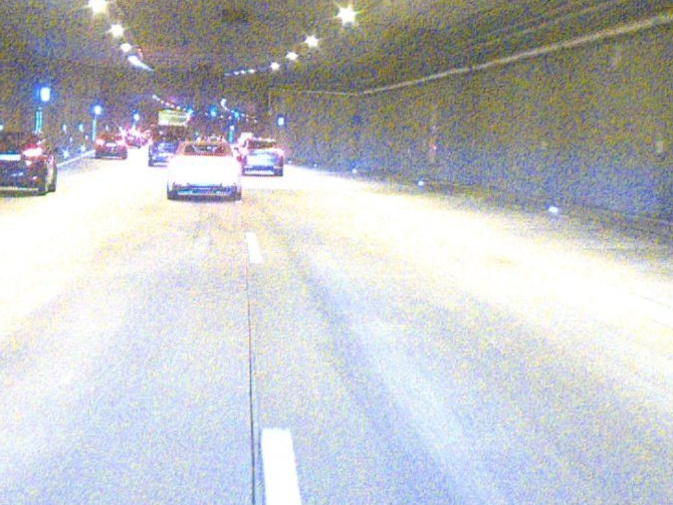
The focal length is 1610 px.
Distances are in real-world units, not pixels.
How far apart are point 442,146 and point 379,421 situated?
4692 cm

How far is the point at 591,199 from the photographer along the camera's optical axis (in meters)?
34.3

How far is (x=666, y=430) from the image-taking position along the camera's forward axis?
8621 mm

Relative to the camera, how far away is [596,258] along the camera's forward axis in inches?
829

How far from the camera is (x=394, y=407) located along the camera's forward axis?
9.26 meters

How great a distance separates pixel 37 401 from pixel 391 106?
60065mm

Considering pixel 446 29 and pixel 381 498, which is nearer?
pixel 381 498

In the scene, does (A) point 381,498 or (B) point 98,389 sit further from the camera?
(B) point 98,389

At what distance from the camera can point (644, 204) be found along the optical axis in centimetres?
3012

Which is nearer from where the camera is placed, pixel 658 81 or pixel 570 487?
pixel 570 487

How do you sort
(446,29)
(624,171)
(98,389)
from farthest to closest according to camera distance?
(446,29) > (624,171) > (98,389)

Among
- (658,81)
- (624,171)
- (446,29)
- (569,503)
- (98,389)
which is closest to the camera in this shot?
(569,503)

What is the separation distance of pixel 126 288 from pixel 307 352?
5297 mm

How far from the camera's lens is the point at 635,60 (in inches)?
1219

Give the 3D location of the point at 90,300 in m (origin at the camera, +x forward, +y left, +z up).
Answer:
(15.10, 2.30, -0.42)

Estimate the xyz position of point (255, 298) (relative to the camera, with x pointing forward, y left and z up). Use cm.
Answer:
(1535, 77, -41)

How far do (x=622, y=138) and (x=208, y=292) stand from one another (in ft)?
57.9

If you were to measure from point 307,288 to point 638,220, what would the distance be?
12.4m

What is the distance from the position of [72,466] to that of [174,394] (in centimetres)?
197

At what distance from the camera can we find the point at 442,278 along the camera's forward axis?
17698 mm

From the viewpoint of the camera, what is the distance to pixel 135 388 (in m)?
9.84

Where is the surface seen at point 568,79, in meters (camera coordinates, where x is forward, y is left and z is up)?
(36.80, -5.35, 3.79)

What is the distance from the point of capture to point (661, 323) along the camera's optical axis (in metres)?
13.6
